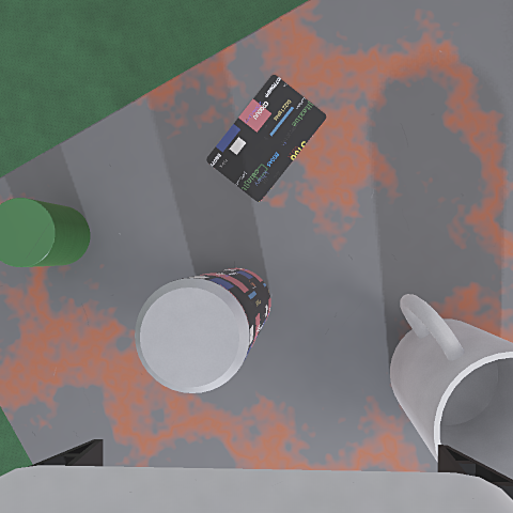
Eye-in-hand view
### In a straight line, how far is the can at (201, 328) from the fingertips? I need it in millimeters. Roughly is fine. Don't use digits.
Seventy-three millimetres.

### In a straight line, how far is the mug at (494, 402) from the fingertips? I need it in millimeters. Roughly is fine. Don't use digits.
Two hundred forty-two millimetres.

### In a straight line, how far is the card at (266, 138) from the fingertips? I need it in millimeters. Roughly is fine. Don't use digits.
Two hundred forty-four millimetres.

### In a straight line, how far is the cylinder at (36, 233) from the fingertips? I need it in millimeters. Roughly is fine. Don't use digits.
Two hundred thirty-five millimetres.

